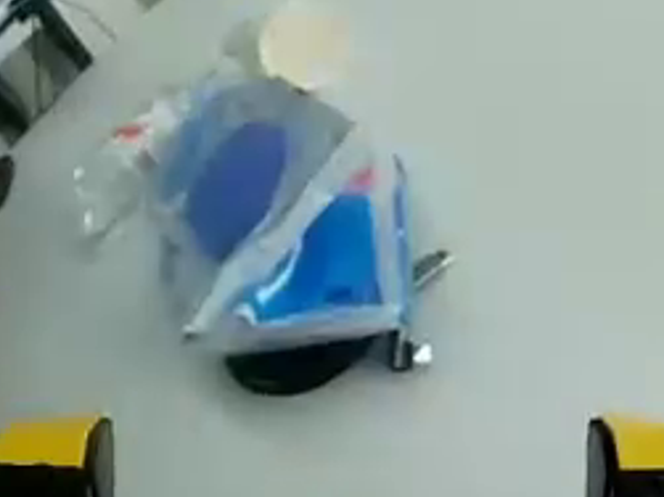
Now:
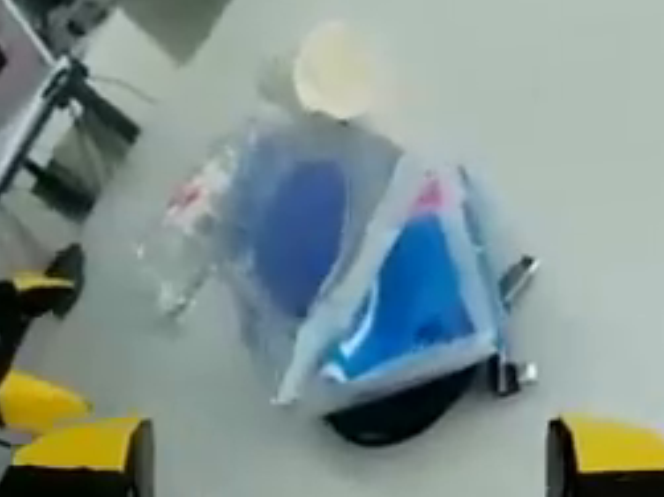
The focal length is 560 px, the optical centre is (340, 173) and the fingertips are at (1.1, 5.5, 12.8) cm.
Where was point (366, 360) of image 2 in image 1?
[278, 309]
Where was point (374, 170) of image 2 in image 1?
[320, 139]
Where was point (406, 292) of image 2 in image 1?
[325, 257]
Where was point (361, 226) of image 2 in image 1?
[299, 185]
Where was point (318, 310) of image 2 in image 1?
[244, 253]
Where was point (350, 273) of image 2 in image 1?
[281, 225]
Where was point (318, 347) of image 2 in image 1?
[238, 287]
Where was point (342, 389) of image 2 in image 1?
[249, 332]
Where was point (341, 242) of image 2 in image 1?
[273, 200]
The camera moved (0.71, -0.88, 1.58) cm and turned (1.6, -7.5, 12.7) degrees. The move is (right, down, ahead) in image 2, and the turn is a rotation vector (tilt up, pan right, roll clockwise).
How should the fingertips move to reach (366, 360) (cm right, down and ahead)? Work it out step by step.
Same point in image 1: (278, 309)
Lens distortion: too large to triangulate
Depth: about 19.7 cm
Right of the camera: about 1.0 cm
Down from the camera: about 6.9 cm
From the fingertips = (right, down, depth) - fingertips = (1.0, 6.9, 19.7) - (1.1, 5.5, 12.8) = (-0.1, 1.4, 6.9) cm
Between the fingers? no
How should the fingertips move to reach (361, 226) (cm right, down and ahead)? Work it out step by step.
Same point in image 1: (299, 185)
Lens distortion: small
With the camera's turn undone = (299, 185) rotated by (-1.6, 7.5, -12.7) degrees = (377, 201)
Parallax in y = 201 - 226 = -25 px
Pixels from centre = 201 - 173 = 28 px
Depth = (focal length * move down - pixels from centre * move ahead) / parallax = (560 * (-0.88) - 28 * 1.58) / (-25) = (-492.8 - 44.24) / (-25) = -537.04 / (-25) = 21.5 cm
Right of the camera = (x - centre x) * depth / focal length = (361 - 340) * 21.5 / 560 = 0.8 cm
Down from the camera = (y - centre y) * depth / focal length = (226 - 173) * 21.5 / 560 = 2.0 cm
From the fingertips = (right, down, depth) - fingertips = (0.8, 2.0, 21.5) - (1.1, 5.5, 12.8) = (-0.3, -3.5, 8.7) cm
Between the fingers? no
